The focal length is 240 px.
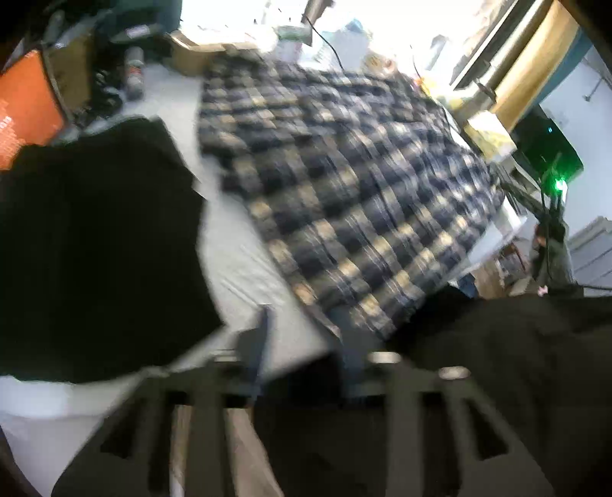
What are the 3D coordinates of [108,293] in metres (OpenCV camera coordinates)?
(-0.138, 0.028, 0.123)

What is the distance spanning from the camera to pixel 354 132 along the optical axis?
268 millimetres

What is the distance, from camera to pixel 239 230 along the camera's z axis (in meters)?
0.19

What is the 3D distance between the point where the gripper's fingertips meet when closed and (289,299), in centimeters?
4.4

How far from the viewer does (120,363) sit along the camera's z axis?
0.363 ft

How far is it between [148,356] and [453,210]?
34.9cm

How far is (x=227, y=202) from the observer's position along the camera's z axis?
0.19 metres

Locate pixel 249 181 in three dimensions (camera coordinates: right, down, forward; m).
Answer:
(-0.048, -0.065, 0.203)

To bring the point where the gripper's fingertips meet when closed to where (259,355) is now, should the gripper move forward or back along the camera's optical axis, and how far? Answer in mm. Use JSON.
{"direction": "back", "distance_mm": 51}

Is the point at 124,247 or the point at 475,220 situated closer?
the point at 124,247

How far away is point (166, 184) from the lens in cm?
17.5

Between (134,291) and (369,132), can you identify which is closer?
(134,291)

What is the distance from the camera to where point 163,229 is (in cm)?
15.8

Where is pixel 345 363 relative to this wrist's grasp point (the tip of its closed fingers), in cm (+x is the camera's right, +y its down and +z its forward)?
(1.6, 0.4, -5.5)

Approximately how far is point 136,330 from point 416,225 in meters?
0.28

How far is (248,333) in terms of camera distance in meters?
0.09

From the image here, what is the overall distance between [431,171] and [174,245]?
318 mm

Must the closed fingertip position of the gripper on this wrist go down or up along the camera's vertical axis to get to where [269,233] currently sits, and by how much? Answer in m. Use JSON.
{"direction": "up", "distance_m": 0.051}

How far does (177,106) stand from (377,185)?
0.28m

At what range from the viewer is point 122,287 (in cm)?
12.9

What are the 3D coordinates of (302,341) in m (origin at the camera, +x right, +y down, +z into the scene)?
(0.000, 0.065, 0.164)

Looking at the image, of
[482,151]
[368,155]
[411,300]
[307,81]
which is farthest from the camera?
[482,151]

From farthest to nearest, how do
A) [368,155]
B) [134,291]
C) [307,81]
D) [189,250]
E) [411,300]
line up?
[307,81] > [368,155] > [411,300] > [189,250] > [134,291]

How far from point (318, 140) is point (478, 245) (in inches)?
10.79

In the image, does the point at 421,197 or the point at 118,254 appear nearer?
the point at 118,254

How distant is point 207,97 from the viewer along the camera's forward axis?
25.8cm

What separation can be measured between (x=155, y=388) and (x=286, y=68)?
0.49 metres
